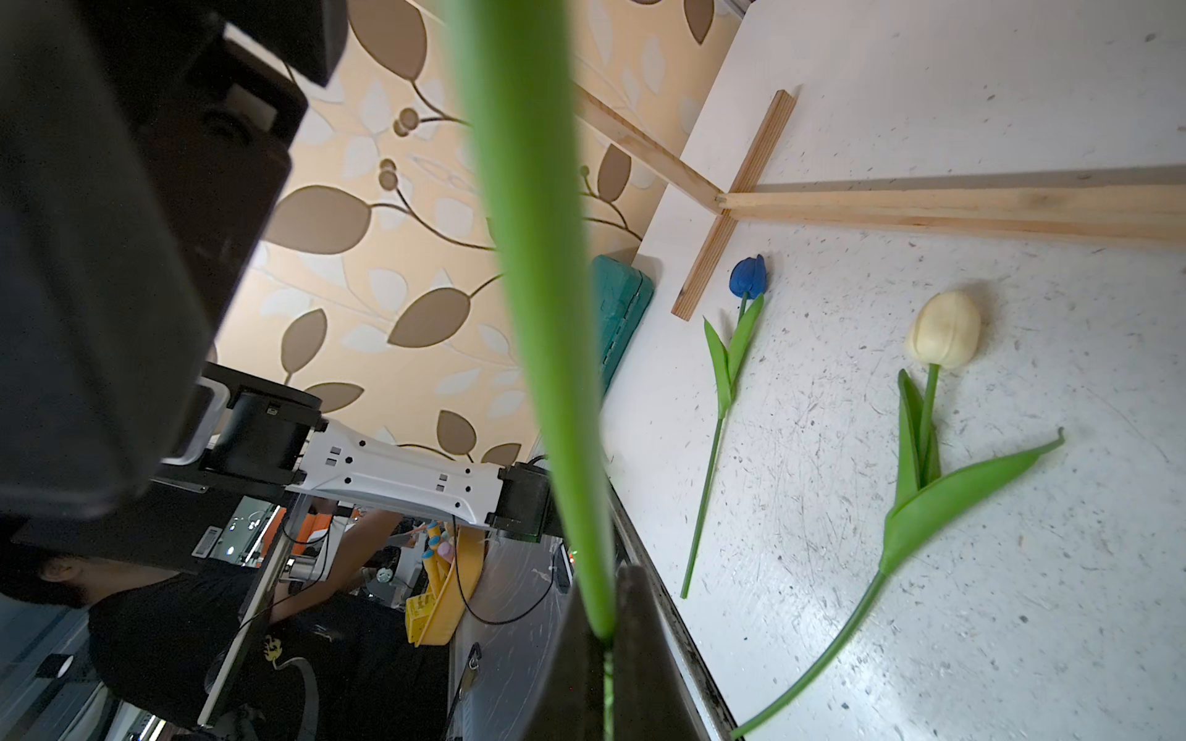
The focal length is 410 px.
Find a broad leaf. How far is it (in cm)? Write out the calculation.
Position in the image: (718, 353)
Edges: (713, 328), (726, 410)
Size in pixels = sqrt((726 - 713)^2 + (410 - 328)^2) = 83 px
Real size ≈ 8.3 cm
Depth = focal length * real size / size in pixels = 410 * 8.3 / 83 = 41.0 cm
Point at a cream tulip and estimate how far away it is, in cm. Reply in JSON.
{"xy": [945, 330], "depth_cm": 24.0}
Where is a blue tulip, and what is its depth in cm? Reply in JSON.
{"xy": [747, 281], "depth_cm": 41.2}
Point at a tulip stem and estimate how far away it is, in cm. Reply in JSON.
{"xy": [702, 515], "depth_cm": 40.3}
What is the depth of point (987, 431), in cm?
23.5
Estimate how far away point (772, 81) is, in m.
0.529
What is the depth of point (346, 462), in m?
0.439
